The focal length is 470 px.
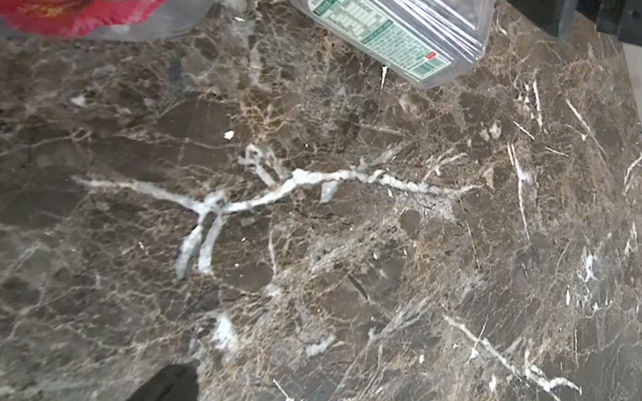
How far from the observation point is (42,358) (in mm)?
183

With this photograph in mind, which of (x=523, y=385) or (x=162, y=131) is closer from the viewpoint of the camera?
(x=162, y=131)

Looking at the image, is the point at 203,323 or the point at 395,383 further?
the point at 395,383

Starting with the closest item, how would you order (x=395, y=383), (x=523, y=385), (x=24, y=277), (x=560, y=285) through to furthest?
(x=24, y=277) < (x=395, y=383) < (x=523, y=385) < (x=560, y=285)

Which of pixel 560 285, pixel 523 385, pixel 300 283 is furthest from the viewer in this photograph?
pixel 560 285

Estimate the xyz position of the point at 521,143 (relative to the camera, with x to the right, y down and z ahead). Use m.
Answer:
(0.158, -0.041, 0.343)

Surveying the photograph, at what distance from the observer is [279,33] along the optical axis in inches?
9.24

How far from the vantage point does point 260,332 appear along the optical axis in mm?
222

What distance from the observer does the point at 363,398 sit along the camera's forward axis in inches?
9.76

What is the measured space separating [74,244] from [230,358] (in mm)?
71

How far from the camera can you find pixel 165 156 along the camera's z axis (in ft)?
0.67

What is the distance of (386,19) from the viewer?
0.702ft

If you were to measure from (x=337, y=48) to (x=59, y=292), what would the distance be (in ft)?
0.51

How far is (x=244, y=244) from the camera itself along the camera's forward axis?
0.721 feet

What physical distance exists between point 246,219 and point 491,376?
190 millimetres

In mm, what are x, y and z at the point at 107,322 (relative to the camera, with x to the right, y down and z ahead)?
(-70, 38, 192)

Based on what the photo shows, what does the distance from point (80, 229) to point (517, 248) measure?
10.45 inches

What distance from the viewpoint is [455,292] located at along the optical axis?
11.39 inches

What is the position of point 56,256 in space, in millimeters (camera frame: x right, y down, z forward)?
(-85, 15, 185)

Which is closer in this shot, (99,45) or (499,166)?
(99,45)

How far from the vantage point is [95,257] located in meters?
0.19

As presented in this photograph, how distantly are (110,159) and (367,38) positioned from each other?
0.398 feet

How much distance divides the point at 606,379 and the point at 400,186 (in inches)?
10.88
